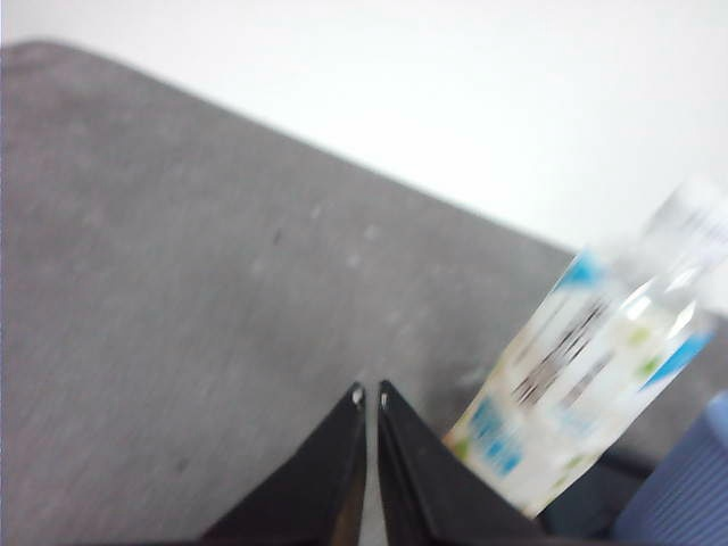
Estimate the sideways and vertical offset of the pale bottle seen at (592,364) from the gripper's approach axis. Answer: Right 91 mm, then down 41 mm
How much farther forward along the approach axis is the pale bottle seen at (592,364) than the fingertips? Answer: 85 mm
